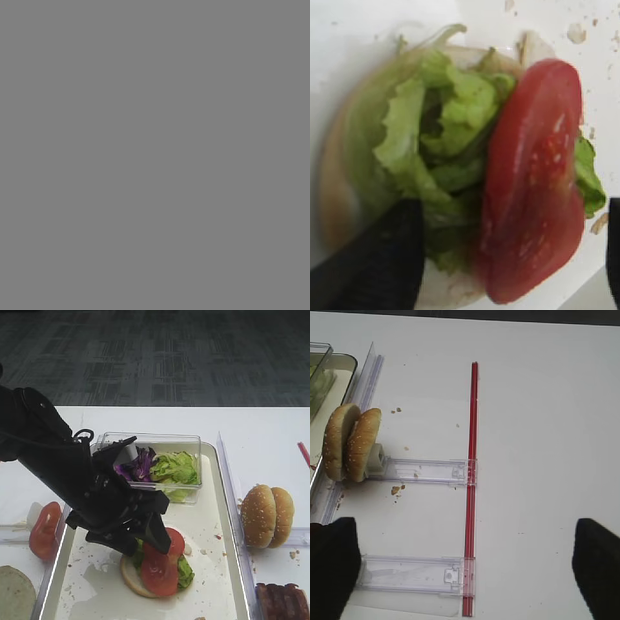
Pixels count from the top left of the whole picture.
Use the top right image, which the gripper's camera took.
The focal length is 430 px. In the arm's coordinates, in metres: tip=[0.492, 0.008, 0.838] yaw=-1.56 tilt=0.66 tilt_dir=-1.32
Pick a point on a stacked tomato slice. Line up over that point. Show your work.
Stacked tomato slice: pixel (531, 181)
Spot straight below the gripper: (513, 227)
Error right in the image ≈ 0.008 m
Error up in the image ≈ 0.011 m
Image right, in the arm's axes = (cos(yaw), sin(yaw)) = (cos(-1.56), sin(-1.56)) = (0.011, -1.000)
Image up, in the arm's axes = (-sin(yaw), cos(yaw)) = (1.000, 0.011)
Move = error right * image right + error up * image up = 0.008 * (0.011, -1.000) + 0.011 * (1.000, 0.011) = (0.011, -0.008) m
Target = tip + move = (0.492, 0.008) + (0.011, -0.008) = (0.503, 0.000) m
Length of the move = sqrt(0.011^2 + (-0.008)^2) = 0.014 m
Lined up to begin with (within 0.02 m)? 0.014 < 0.02, so yes
